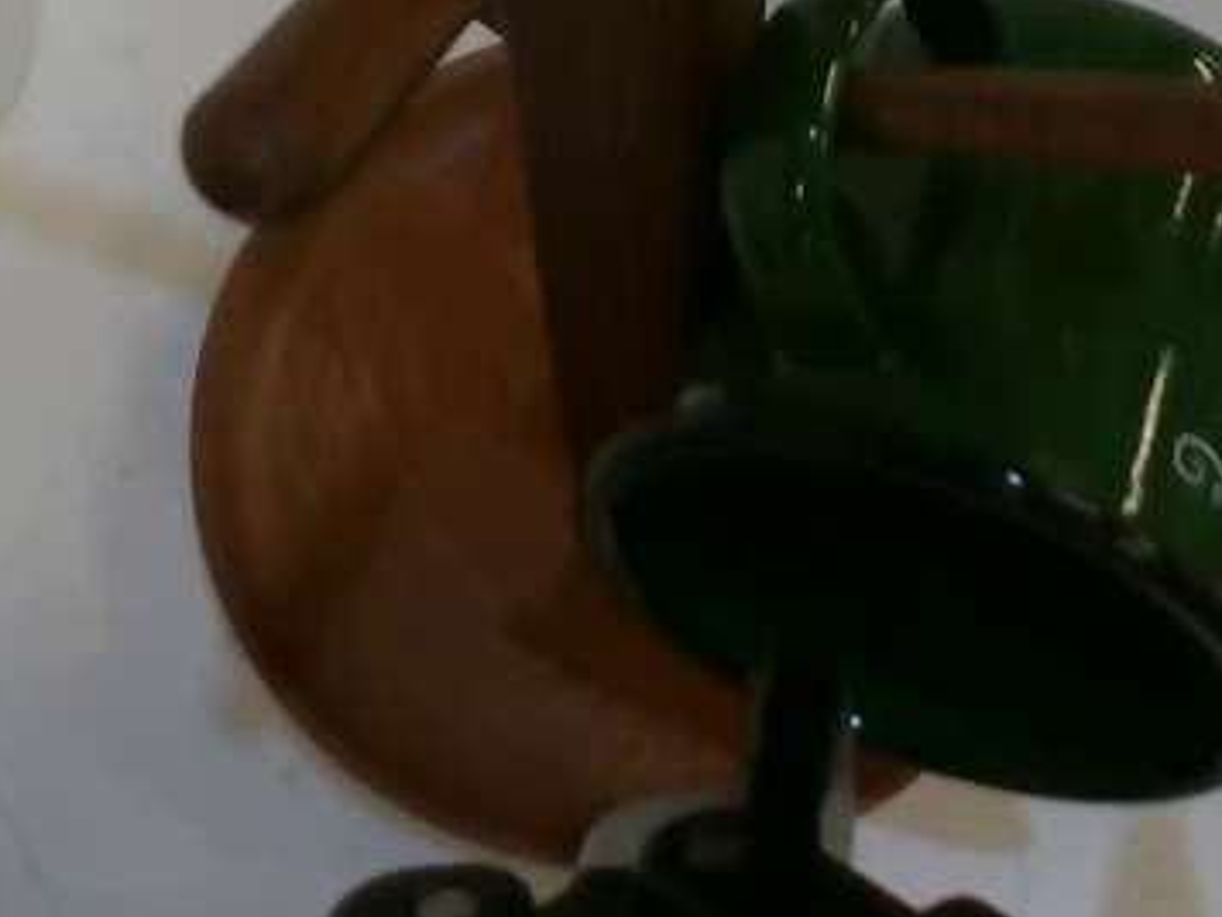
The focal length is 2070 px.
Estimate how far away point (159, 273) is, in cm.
37.6
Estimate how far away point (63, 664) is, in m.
0.345
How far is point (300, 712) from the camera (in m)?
0.331
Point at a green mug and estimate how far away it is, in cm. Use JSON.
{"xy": [976, 451], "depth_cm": 22.7}
